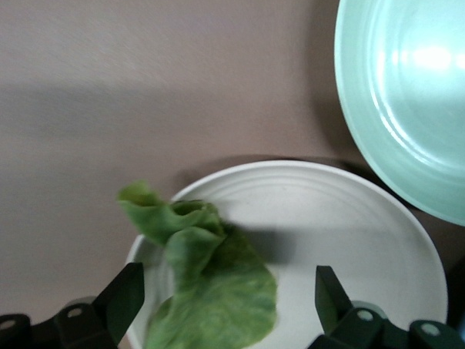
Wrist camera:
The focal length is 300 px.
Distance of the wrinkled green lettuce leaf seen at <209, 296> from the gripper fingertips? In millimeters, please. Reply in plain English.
Straight-line range from the fingertips to the wrinkled green lettuce leaf seen at <209, 296>: 39 millimeters.
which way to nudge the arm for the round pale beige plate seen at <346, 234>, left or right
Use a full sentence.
To grasp the round pale beige plate seen at <346, 234>, the jaws have to slide right.
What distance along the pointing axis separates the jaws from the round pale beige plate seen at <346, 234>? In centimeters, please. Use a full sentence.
The along-axis distance from the fingertips to the round pale beige plate seen at <346, 234> works out to 2.5 centimeters.
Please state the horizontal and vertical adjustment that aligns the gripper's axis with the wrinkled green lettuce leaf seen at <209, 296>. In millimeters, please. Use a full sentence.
In the gripper frame, pointing the fingers straight at the wrinkled green lettuce leaf seen at <209, 296> calls for a shift of 15 millimeters left and 24 millimeters down.
